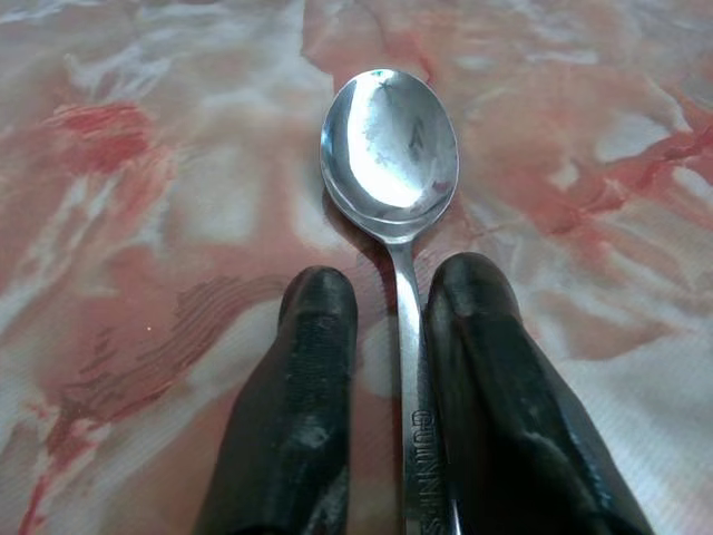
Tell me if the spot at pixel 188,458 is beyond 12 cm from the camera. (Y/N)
N

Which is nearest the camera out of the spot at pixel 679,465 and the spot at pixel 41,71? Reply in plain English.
The spot at pixel 679,465 is closer to the camera.

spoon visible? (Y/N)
Y

